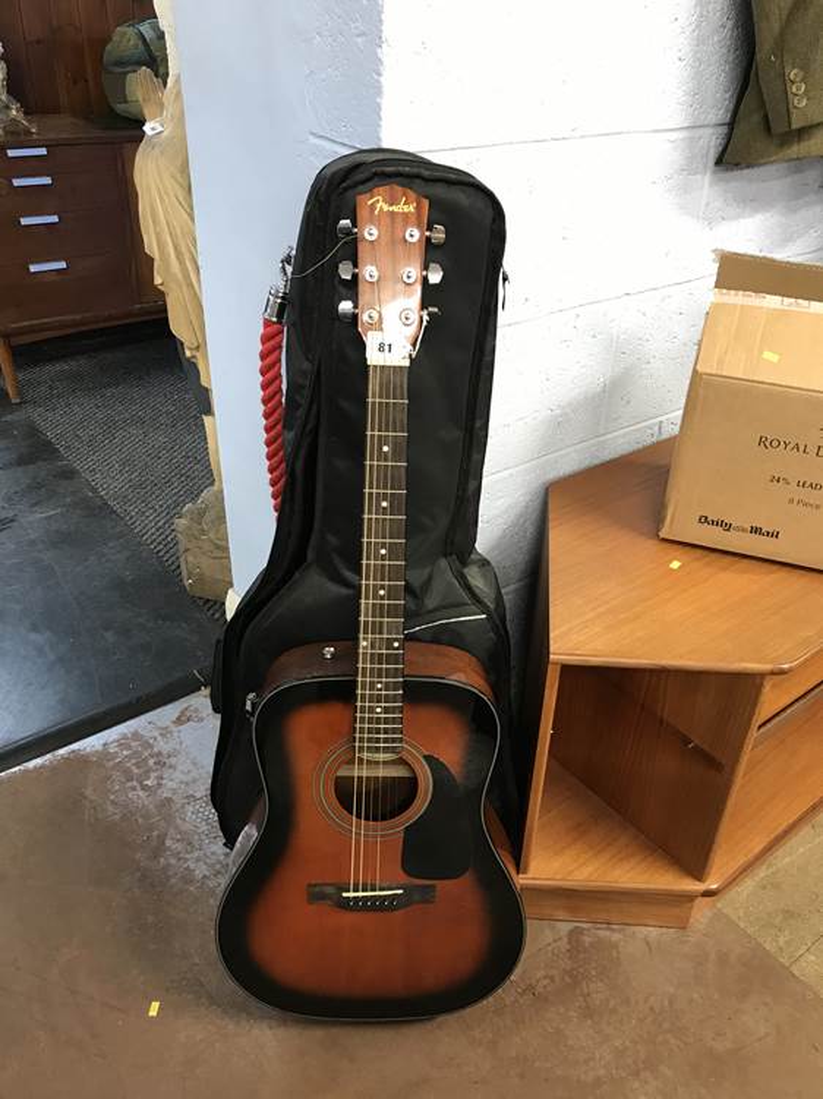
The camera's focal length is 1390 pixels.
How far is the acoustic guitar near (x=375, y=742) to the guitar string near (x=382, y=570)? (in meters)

0.21 meters

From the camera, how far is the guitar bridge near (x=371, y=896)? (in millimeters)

Around 1740 millimeters.

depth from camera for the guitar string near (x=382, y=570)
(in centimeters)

The guitar string near (x=382, y=570) sits about 169 centimeters away.

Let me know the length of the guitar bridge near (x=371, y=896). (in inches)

About 6 inches.

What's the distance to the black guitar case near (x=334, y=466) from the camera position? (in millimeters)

Close to 1719 millimeters.

